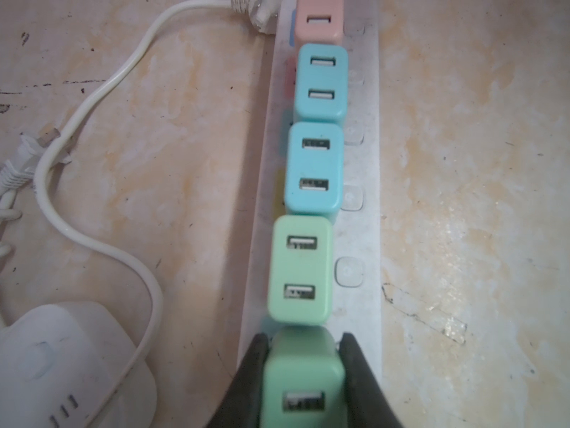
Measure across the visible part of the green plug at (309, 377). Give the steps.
True size ≈ 2.4 cm
Edges: (263, 377), (345, 377)
Size in pixels = 345 − 263 = 82 px
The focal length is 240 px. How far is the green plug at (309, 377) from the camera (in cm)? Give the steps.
Distance = focal length × true size / size in pixels = 240 × 2.4 / 82 = 7.0 cm
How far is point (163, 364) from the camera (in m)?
0.16
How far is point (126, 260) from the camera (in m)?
0.18
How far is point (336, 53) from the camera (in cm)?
12.0
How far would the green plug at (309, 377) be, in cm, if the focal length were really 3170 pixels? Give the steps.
Distance = focal length × true size / size in pixels = 3170 × 2.4 / 82 = 92.8 cm
